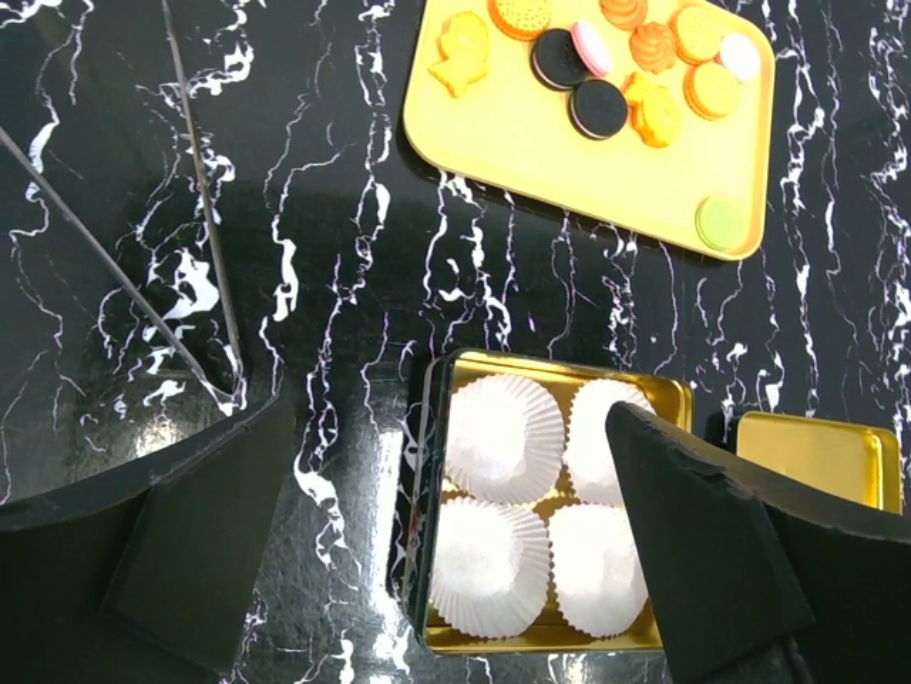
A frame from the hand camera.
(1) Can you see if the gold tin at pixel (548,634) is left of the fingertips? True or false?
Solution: false
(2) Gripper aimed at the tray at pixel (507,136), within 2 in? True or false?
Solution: false
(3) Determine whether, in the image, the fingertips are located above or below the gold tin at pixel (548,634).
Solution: above
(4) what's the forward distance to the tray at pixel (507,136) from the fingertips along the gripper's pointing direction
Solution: about 11.8 in
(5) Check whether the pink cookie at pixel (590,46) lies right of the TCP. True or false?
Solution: true
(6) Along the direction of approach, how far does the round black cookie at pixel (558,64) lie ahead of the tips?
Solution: about 13.8 in
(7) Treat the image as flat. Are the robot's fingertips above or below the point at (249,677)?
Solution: above
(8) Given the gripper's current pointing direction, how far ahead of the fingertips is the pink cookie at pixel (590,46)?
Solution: about 14.1 in
